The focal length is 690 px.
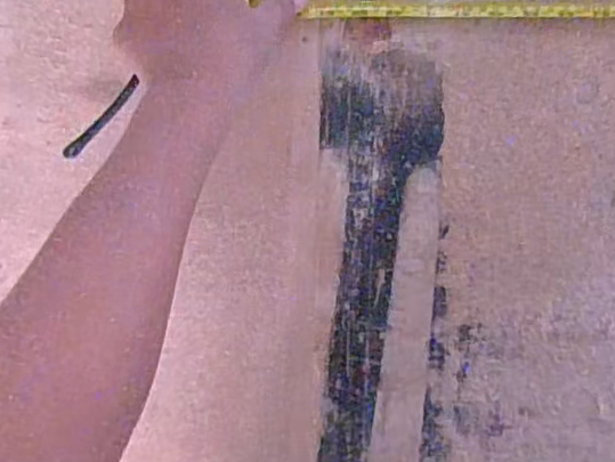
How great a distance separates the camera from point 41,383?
0.989 ft

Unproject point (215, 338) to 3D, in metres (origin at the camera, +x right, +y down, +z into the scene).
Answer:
(-0.069, 0.080, 0.537)

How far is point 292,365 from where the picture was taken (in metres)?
0.53

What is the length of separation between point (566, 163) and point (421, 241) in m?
0.12

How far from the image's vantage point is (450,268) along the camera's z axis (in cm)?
51.1

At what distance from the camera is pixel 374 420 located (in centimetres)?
52.3

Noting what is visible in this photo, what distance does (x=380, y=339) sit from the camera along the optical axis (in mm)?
519

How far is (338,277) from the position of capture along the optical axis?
1.707 feet

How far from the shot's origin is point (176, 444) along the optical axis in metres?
0.54

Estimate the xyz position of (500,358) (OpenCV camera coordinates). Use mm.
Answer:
(142, 92, 511)

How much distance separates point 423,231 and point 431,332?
0.07m

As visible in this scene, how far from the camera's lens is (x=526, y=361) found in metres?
0.51

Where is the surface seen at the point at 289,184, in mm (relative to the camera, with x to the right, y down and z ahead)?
(-13, -36, 519)

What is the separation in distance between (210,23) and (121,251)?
0.22 metres

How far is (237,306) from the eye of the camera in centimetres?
53.2

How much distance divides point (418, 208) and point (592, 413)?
19.3 cm

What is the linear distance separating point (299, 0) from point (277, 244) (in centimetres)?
18.5

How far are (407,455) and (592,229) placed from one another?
21.4 cm
